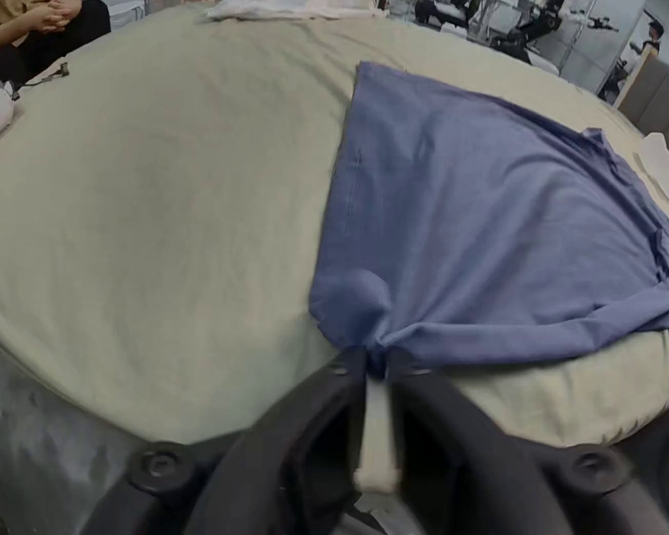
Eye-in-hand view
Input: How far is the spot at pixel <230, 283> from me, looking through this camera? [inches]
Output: 7.2 inches or so.
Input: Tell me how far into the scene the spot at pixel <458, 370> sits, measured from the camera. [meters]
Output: Around 0.163 meters.
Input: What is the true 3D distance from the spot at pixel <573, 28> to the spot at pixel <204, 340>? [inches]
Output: About 166.0 inches.
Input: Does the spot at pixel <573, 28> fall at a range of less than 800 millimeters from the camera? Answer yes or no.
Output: no
